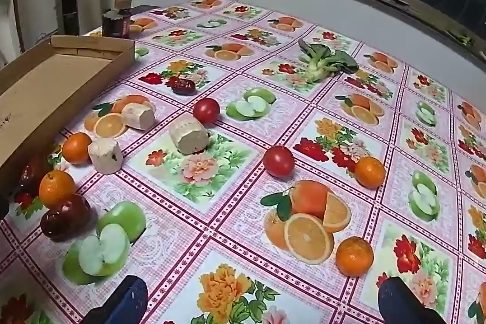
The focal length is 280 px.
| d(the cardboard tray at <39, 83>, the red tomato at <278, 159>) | 38.4 centimetres. |
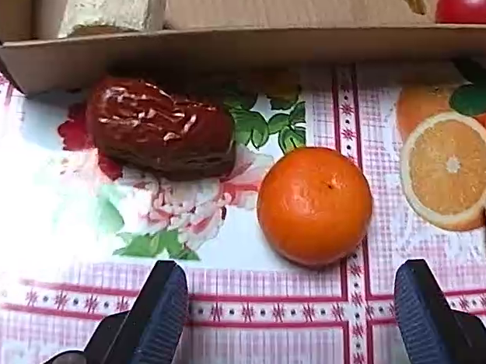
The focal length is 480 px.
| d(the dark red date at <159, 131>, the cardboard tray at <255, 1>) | 7.2 centimetres. |
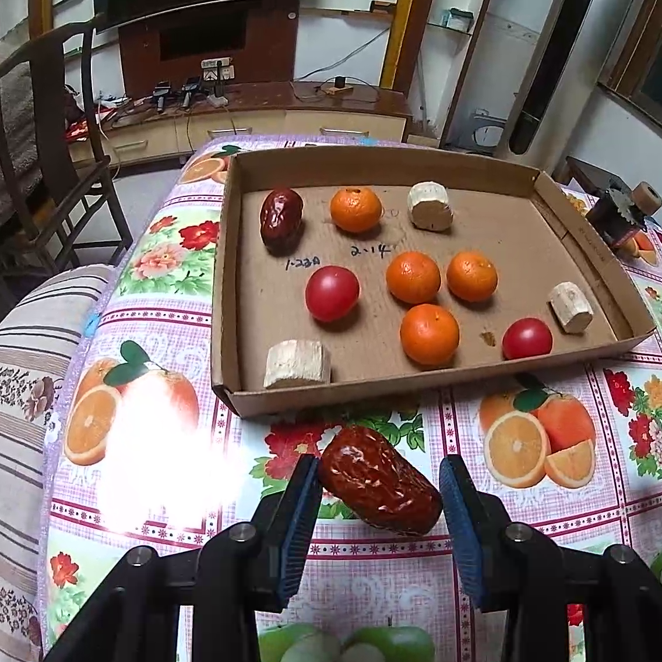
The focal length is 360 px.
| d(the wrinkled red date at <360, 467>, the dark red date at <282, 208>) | 18.2 centimetres. |
